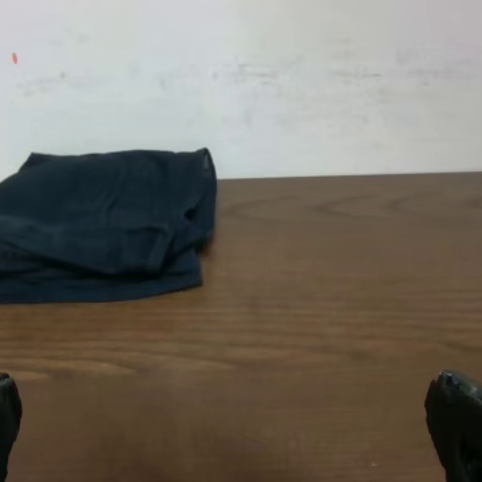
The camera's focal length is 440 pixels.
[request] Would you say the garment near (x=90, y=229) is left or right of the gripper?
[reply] left
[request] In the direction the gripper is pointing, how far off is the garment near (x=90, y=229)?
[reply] 11.8 in
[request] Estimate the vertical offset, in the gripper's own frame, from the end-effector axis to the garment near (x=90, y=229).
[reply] 3.8 in down
